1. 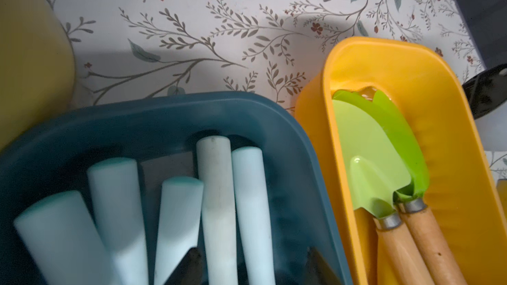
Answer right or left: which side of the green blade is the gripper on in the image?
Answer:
Left
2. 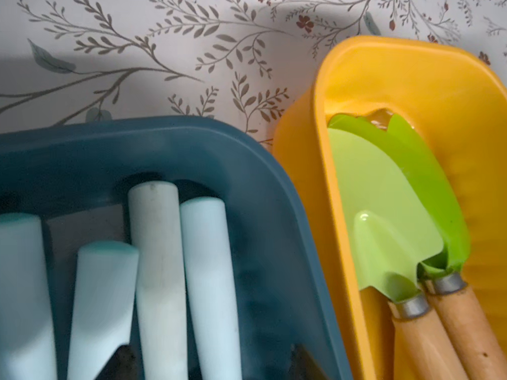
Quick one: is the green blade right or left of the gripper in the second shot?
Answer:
Right
